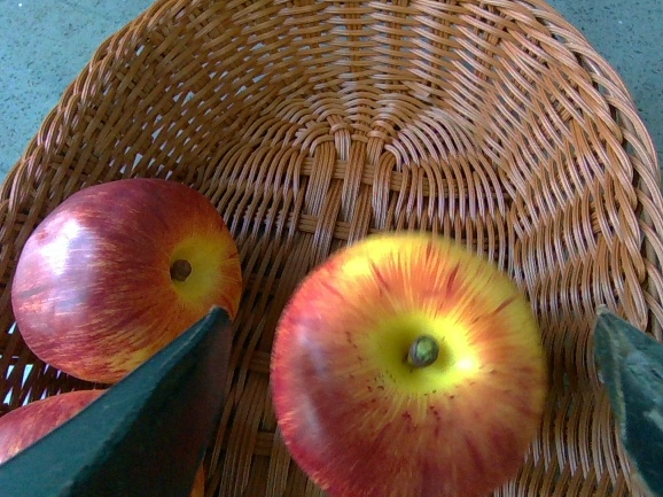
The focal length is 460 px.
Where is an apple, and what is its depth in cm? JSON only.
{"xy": [408, 367], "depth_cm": 10.7}
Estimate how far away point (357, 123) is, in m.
0.237
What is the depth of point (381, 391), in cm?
10.5
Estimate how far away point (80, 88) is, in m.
0.190
